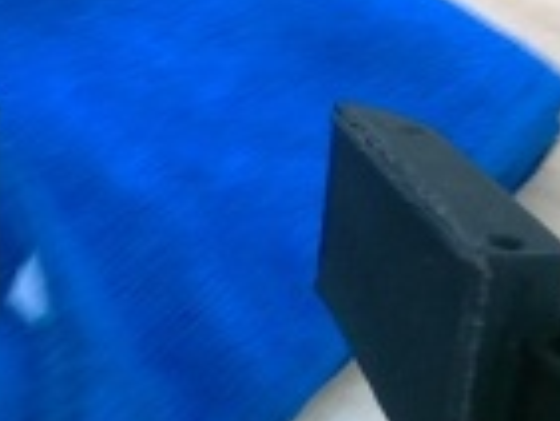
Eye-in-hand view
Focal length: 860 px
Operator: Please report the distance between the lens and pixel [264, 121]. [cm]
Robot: 17.7 cm
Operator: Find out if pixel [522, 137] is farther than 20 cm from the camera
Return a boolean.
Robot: false
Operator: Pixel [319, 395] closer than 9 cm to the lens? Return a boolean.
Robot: false
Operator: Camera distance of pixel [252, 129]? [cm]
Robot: 17.7 cm
